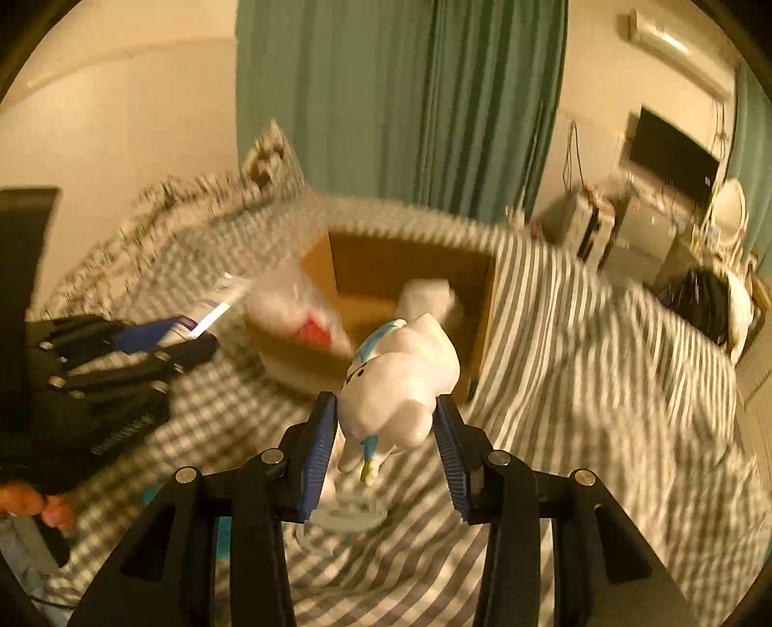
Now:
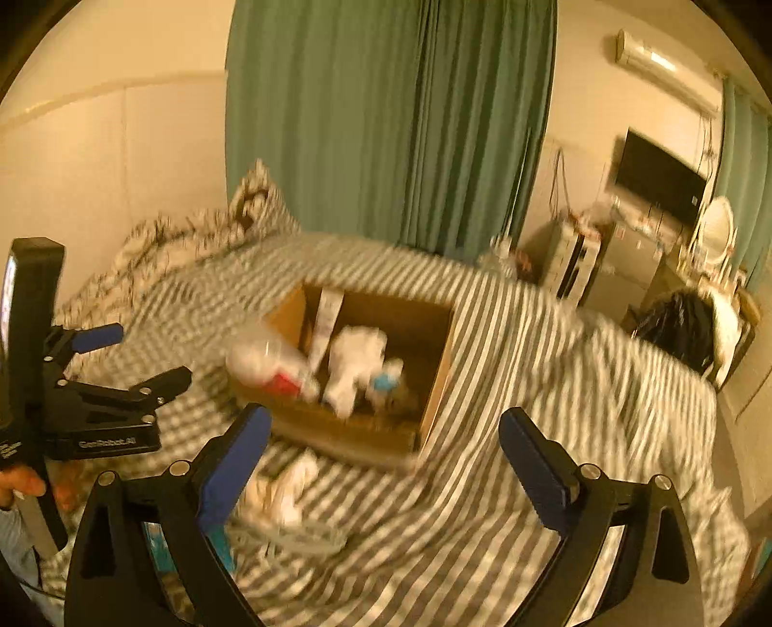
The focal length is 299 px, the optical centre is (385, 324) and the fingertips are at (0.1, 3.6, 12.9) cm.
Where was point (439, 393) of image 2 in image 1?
[485, 341]
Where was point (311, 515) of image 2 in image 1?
[344, 485]
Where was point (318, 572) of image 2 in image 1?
[356, 552]
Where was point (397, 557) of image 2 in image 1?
[450, 528]
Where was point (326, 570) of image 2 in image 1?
[367, 549]
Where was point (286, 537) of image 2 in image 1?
[317, 512]
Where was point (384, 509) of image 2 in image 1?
[429, 473]
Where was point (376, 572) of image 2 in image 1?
[430, 547]
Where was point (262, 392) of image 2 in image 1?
[289, 342]
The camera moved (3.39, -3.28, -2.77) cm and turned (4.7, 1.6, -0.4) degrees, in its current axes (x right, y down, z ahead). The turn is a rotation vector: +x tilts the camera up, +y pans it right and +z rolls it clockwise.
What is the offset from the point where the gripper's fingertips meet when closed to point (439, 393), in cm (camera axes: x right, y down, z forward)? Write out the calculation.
Match in image 1: (485, 341)
Lens distortion: too large to triangulate
Depth ≈ 32.3 cm
Right of the camera ≈ 6.0 cm
Down from the camera ≈ 7.7 cm
Offset = (right, down, depth) - fingertips = (6.0, 7.7, 32.3) - (0.1, 3.6, 12.9) = (5.9, 4.1, 19.4) cm
Would closing now pinch that exact spot? no
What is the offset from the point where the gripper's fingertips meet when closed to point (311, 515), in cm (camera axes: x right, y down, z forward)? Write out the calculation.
Match in image 1: (344, 485)
Lens distortion: too large to triangulate
Depth ≈ 26.2 cm
Right of the camera ≈ -7.9 cm
Down from the camera ≈ 20.3 cm
Offset = (right, down, depth) - fingertips = (-7.9, 20.3, 26.2) - (0.1, 3.6, 12.9) = (-8.0, 16.7, 13.3) cm
Would closing now pinch that exact spot? no
